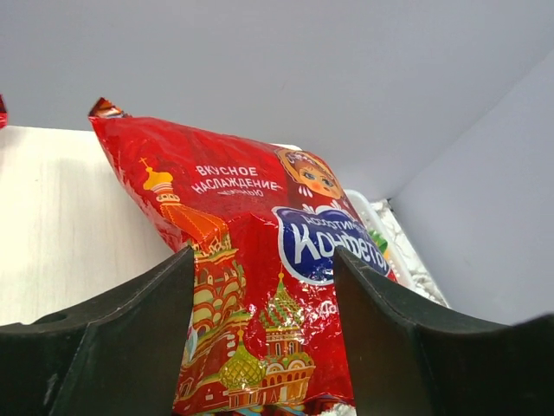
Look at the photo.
Between pixel (124,59) and pixel (414,205), the greater distance from the camera belongs to pixel (414,205).
Between pixel (126,159) and pixel (54,199), the greater distance from the camera belongs to pixel (54,199).
Between pixel (273,321) and pixel (416,165), the greater distance from the camera belongs to pixel (416,165).
In this image, the depth of pixel (298,373) is roughly 18.3 cm.
